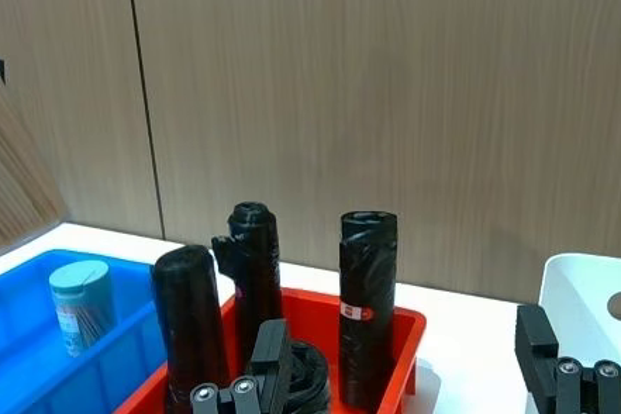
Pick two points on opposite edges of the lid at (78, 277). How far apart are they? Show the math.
Physical size ≈ 5.0 cm
Edge pixels: (49, 277), (106, 277)
Size in pixels = 106 − 49 = 57 px
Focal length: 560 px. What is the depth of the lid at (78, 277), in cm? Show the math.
Depth = focal length × physical size / size in pixels = 560 × 5.0 / 57 = 49.1 cm
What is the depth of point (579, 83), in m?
0.543
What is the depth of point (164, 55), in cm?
67.5
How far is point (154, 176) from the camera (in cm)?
73.5
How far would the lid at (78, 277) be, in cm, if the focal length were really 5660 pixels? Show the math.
Depth = focal length × physical size / size in pixels = 5660 × 5.0 / 57 = 496.5 cm
